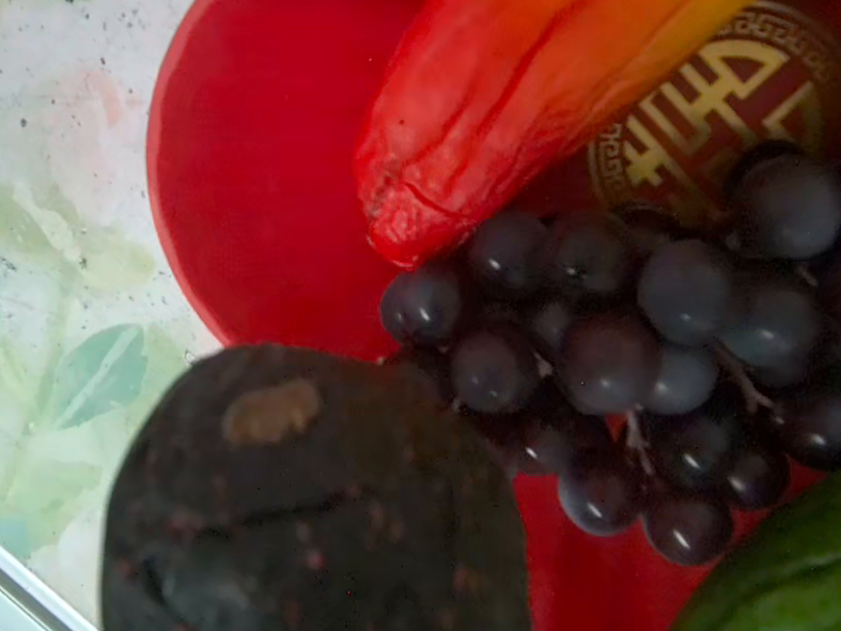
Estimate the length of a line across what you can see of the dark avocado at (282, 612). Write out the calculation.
Real span ≈ 4.3 cm
Edge pixels: (104, 612), (528, 612)
Apparent span = 528 − 104 = 424 px
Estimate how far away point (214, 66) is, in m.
0.16
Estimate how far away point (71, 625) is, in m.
0.29
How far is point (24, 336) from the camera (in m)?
0.25
